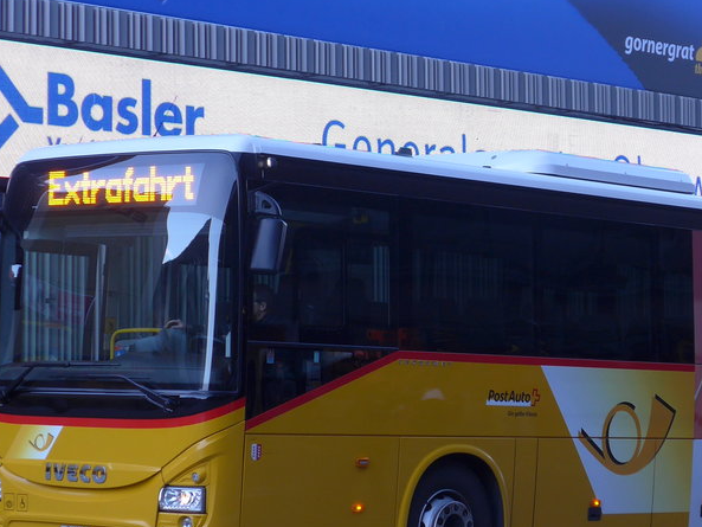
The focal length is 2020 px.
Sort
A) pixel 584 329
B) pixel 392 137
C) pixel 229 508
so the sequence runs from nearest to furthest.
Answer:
pixel 229 508, pixel 584 329, pixel 392 137

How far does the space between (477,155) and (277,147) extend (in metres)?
3.03

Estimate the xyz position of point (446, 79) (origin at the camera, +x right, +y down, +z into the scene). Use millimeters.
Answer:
(1109, -2126, 23313)

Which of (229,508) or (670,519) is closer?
(229,508)

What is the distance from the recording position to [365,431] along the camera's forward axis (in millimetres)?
13540

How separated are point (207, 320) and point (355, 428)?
4.65ft

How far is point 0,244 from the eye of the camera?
1370cm

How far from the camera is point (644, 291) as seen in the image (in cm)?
1575

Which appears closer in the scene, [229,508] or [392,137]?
[229,508]

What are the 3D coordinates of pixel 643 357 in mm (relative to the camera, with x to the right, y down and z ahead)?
(2284, 733, 15698)

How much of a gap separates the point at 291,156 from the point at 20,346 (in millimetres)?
2220

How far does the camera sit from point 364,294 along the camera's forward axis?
1351cm

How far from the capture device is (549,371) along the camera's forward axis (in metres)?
14.9

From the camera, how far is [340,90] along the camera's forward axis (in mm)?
21855

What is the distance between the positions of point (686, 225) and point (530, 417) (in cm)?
245

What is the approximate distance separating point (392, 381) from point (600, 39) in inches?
506

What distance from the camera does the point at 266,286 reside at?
1290 cm

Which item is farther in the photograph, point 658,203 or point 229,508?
point 658,203

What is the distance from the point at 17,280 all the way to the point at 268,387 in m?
1.95

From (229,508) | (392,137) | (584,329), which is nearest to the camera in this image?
(229,508)

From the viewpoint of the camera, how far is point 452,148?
2315 centimetres

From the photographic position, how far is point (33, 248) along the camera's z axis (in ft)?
44.5

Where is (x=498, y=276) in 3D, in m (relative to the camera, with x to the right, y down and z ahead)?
(1.07, 0.09, 14.53)
